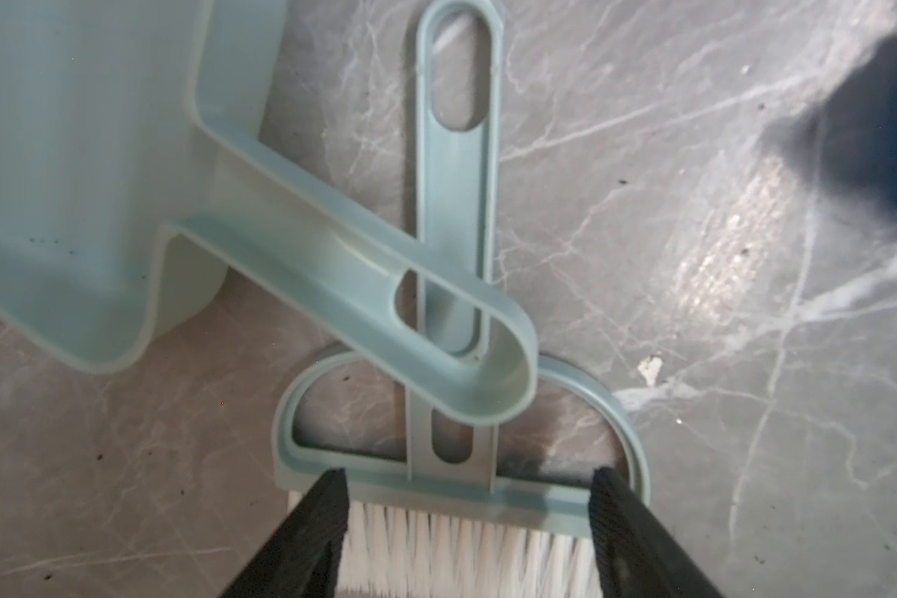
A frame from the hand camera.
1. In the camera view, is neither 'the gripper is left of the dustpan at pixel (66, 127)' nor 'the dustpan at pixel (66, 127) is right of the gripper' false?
no
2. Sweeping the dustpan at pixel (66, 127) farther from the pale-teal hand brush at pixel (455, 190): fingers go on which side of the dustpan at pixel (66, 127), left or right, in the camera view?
right
